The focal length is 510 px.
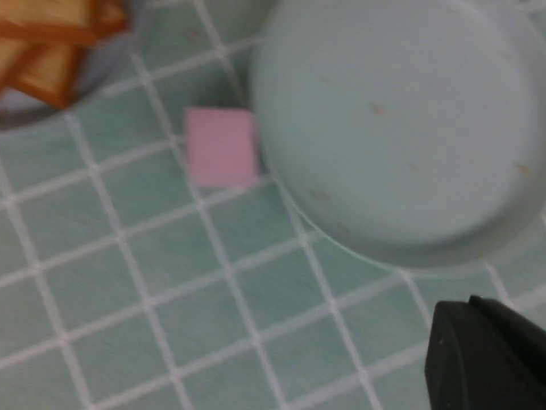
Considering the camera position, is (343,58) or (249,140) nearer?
(249,140)

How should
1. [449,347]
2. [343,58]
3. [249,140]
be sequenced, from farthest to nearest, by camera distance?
[343,58], [249,140], [449,347]

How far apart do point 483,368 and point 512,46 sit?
0.294 metres

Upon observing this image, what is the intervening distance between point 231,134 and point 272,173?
0.109 ft

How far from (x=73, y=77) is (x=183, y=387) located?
0.590 feet

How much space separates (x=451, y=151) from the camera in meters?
0.316

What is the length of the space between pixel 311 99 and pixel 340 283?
4.38 inches

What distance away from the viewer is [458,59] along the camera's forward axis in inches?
12.94

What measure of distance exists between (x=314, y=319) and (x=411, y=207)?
0.287ft

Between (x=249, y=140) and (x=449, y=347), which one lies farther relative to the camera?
(x=249, y=140)

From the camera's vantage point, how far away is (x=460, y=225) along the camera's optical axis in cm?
30.7

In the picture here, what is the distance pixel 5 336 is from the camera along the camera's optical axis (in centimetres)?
27.5

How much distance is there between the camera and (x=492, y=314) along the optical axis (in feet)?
0.355

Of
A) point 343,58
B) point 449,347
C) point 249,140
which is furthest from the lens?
point 343,58

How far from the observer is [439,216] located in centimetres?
30.7

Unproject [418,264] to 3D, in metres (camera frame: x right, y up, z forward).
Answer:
(0.083, -0.034, 0.293)

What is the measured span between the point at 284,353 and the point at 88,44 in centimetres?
20.1

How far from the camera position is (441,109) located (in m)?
0.321

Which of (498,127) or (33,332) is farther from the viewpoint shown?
(498,127)

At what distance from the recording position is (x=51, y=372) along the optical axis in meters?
0.274

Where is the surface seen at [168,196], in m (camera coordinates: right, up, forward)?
(-0.061, 0.005, 0.297)

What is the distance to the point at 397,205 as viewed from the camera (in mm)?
305

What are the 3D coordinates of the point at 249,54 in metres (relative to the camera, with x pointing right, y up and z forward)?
(-0.014, 0.093, 0.319)
